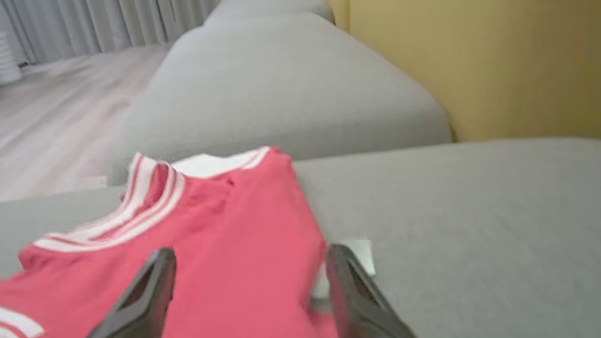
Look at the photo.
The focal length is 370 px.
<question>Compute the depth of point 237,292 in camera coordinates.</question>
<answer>roughly 193 mm</answer>
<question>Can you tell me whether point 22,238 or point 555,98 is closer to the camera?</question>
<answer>point 22,238</answer>
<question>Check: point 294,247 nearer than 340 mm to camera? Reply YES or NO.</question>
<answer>YES</answer>
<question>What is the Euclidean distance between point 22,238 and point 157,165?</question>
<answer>roughly 140 mm</answer>
